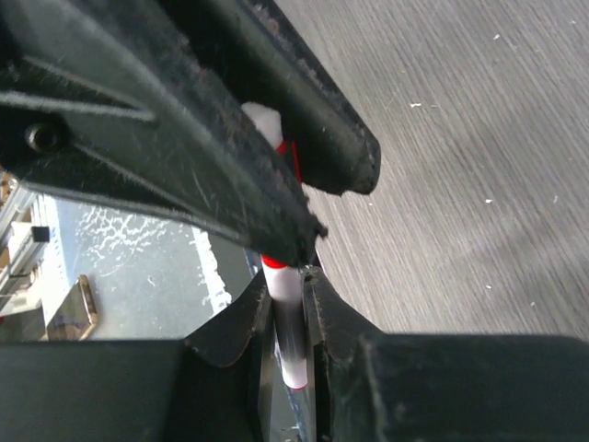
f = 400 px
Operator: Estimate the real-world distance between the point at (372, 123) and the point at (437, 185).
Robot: 6.6 centimeters
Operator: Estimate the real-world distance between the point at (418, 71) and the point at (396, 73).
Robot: 1.6 centimeters
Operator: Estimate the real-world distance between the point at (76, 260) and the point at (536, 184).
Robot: 60.8 centimeters
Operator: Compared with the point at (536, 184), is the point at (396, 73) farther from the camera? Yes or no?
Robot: Yes
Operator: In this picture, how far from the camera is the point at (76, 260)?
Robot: 60.1 centimeters
